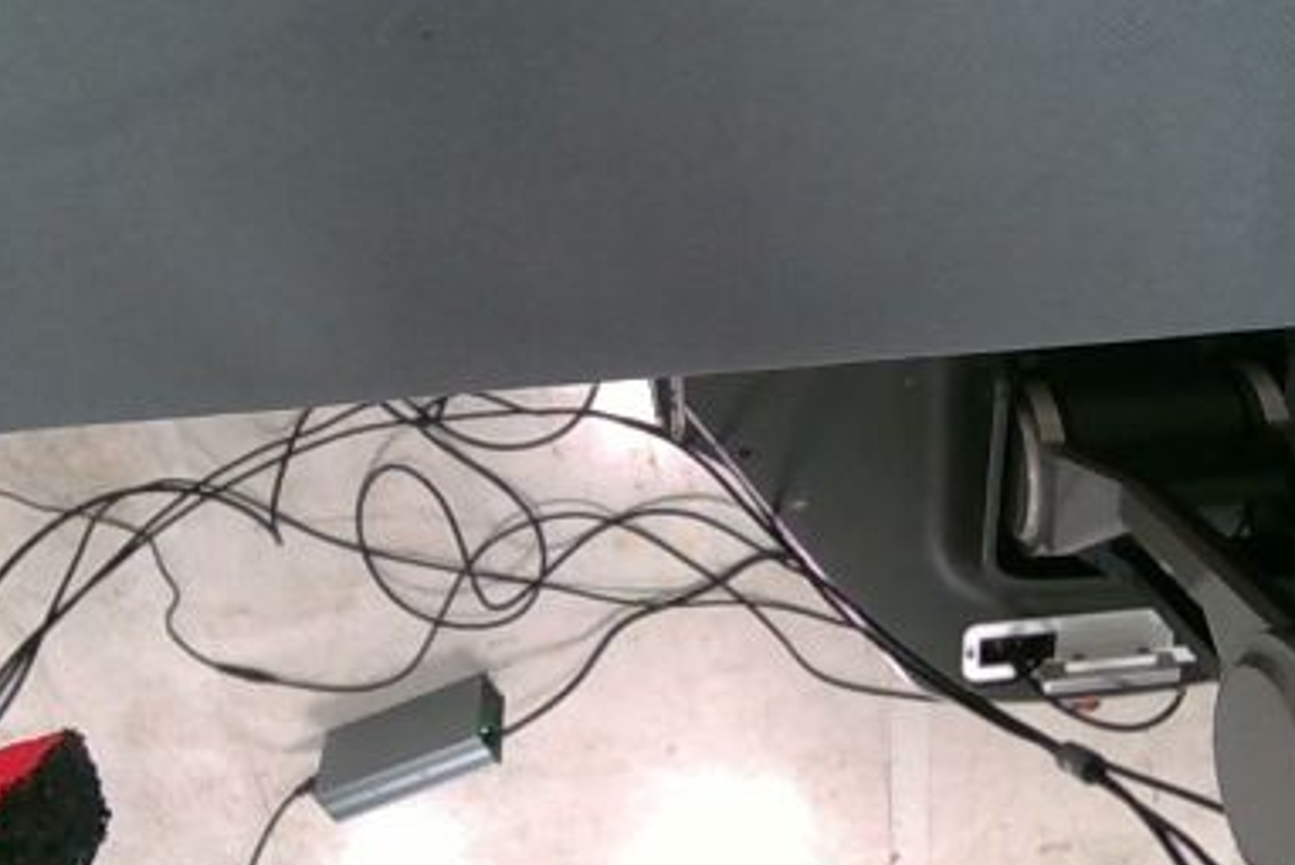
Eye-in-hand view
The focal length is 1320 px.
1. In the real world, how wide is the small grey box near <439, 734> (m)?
0.1
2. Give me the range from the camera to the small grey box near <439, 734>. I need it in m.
1.5
